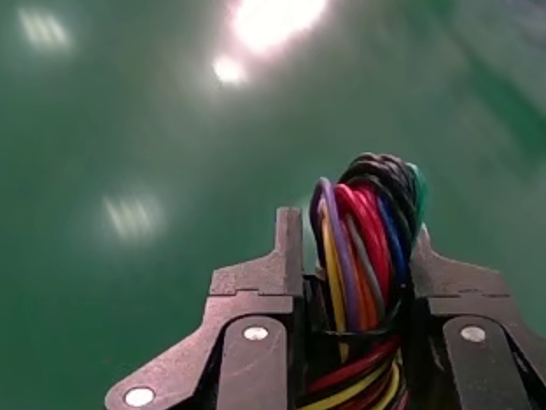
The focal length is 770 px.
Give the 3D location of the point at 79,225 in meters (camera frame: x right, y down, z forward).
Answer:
(-0.532, 0.057, 2.125)

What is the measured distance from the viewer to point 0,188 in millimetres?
2049

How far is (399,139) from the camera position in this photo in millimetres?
3647

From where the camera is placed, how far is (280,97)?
3269 millimetres

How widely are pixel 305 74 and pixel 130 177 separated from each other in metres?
1.42

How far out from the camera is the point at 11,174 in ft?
6.92

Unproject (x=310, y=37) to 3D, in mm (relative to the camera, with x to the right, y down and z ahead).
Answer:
(191, -837, 3860)

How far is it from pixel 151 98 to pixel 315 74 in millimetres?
1125

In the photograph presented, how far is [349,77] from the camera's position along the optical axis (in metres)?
3.79

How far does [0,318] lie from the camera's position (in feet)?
5.85

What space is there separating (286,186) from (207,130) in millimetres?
352

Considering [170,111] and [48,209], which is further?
[170,111]

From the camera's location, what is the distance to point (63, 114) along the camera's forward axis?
2.40 meters

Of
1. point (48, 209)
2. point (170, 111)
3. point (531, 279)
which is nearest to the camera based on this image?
point (48, 209)

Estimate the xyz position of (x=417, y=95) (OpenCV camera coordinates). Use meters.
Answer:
(0.783, -0.590, 4.132)

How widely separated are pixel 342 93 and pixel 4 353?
89.93 inches

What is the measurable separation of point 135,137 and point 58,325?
0.84 metres

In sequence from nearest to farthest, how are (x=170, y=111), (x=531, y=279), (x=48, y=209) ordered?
(x=48, y=209) → (x=170, y=111) → (x=531, y=279)

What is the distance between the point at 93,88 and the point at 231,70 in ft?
2.47

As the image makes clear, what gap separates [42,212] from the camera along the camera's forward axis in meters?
2.08

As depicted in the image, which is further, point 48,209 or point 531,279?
point 531,279

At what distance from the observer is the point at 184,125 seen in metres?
2.73
